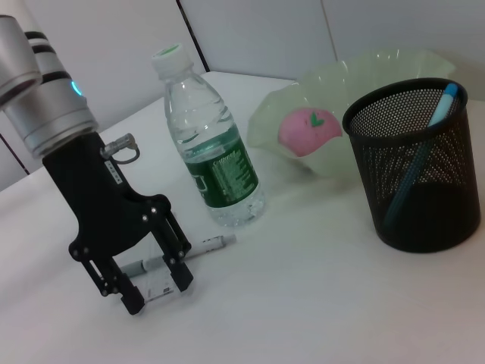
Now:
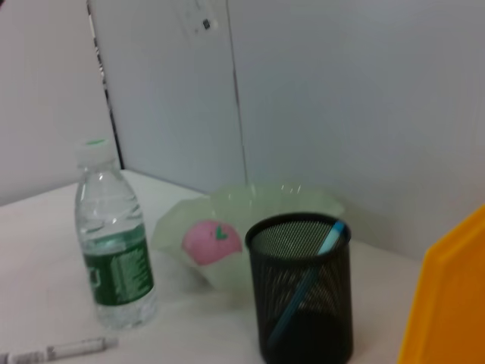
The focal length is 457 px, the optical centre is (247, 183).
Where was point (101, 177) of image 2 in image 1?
[183, 86]
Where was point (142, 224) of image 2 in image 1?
[234, 125]
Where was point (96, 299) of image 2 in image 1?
[207, 202]
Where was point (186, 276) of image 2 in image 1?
[288, 168]
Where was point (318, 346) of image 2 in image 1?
[440, 221]
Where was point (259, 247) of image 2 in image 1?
[360, 128]
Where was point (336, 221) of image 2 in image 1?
[447, 83]
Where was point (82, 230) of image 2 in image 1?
[179, 141]
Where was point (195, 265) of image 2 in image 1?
[294, 156]
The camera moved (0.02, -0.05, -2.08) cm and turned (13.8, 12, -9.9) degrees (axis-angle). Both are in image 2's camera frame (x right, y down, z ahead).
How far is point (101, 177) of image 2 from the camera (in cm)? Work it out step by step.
In image 1: (183, 86)
Lens distortion: small
Corrected for the turn = (183, 86) rotated by (-13.8, -12, 9.9) degrees = (93, 177)
Disparity in x = 93 − 101 = -8 px, too small to triangulate
Estimated depth ≈ 40.9 cm
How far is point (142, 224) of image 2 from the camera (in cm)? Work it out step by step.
In image 1: (234, 125)
Lens distortion: small
Corrected for the turn = (234, 125) rotated by (-13.8, -12, 9.9) degrees = (137, 225)
Disparity in x = 137 − 142 = -5 px, too small to triangulate
Estimated depth ≈ 43.2 cm
